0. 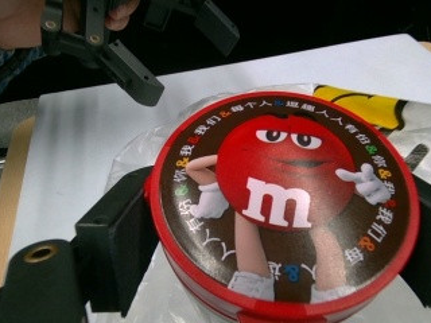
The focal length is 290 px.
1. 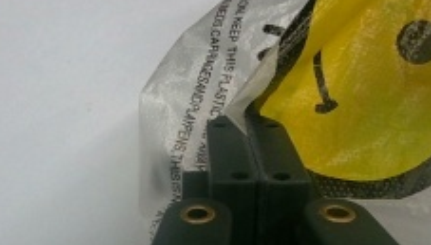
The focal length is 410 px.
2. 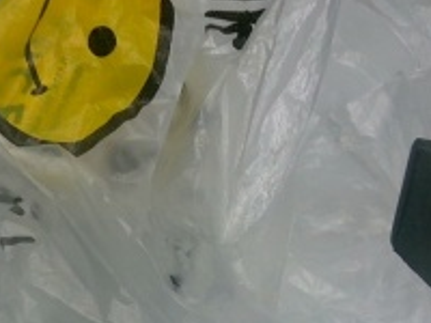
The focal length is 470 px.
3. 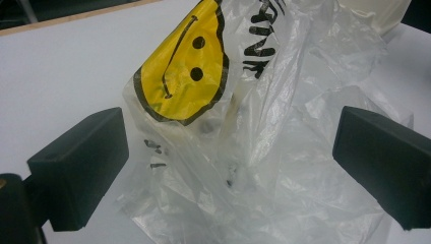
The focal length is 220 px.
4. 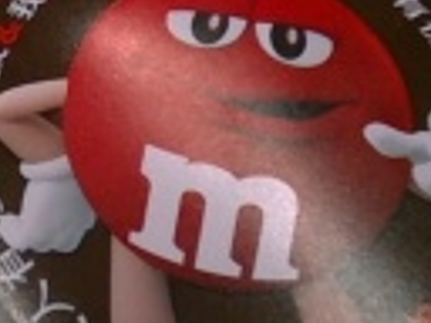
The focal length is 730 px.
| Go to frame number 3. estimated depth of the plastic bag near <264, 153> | 150 millimeters |
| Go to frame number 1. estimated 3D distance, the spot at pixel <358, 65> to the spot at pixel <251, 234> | 65 millimeters |
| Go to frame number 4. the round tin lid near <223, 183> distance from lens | 62 millimeters |
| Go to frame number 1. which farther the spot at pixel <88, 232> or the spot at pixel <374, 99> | The spot at pixel <88, 232> |
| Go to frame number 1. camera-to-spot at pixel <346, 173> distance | 135 millimeters |
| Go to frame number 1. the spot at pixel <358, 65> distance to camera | 124 millimeters |
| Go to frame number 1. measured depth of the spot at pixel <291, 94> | 127 millimeters |
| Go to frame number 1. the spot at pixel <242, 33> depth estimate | 137 millimeters |
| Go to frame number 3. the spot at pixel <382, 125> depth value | 70 millimeters |
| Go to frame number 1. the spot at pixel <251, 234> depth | 85 millimeters |
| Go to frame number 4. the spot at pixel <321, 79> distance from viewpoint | 68 millimeters |
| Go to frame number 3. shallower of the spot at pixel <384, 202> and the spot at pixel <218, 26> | The spot at pixel <384, 202> |
